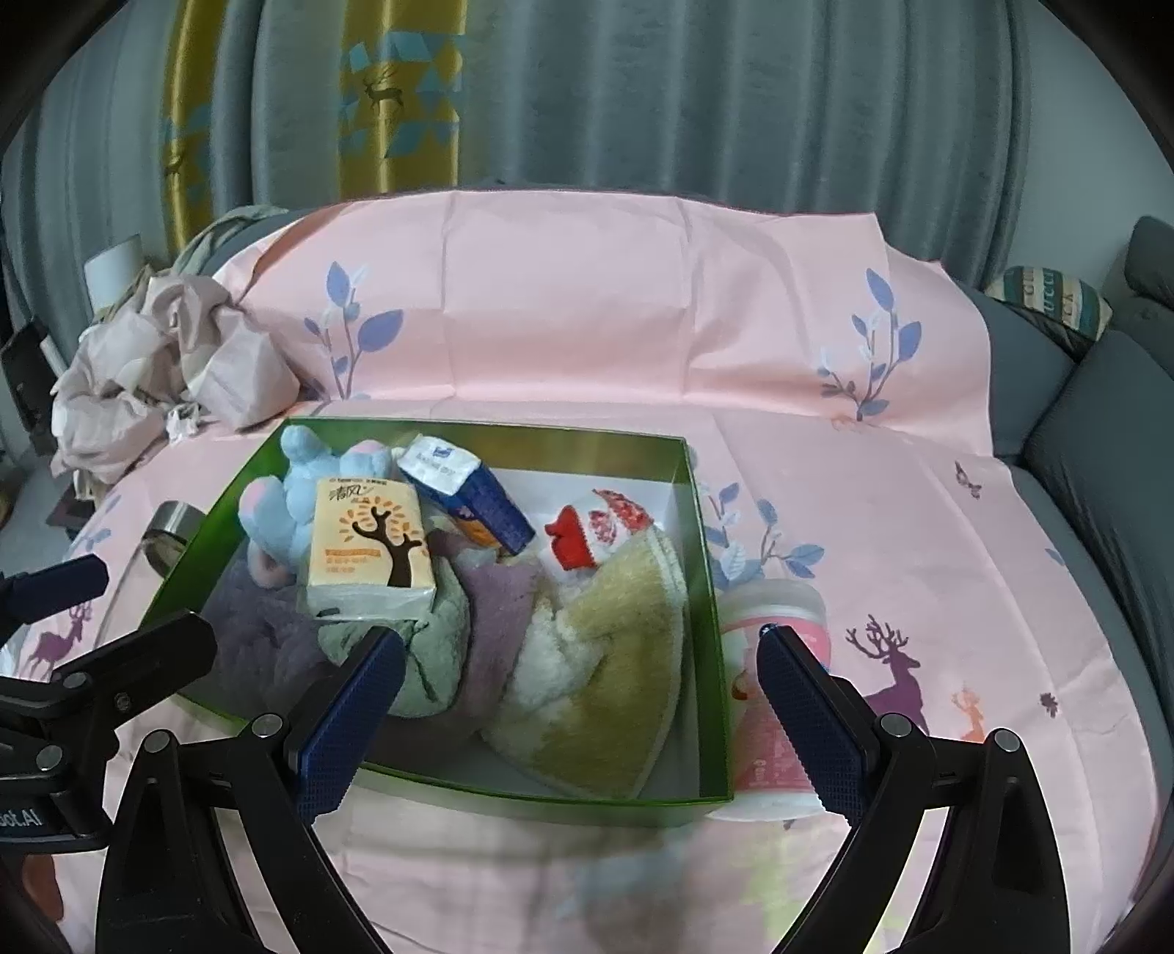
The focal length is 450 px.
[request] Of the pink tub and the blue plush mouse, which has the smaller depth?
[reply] the pink tub
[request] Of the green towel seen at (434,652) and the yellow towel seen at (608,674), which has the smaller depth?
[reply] the green towel
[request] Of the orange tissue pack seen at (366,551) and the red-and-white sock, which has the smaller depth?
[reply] the orange tissue pack
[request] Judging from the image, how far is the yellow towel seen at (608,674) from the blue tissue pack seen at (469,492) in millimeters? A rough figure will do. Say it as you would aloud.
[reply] one hundred eight millimetres
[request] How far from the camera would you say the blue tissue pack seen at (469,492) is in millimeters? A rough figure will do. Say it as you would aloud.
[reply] two hundred nine millimetres
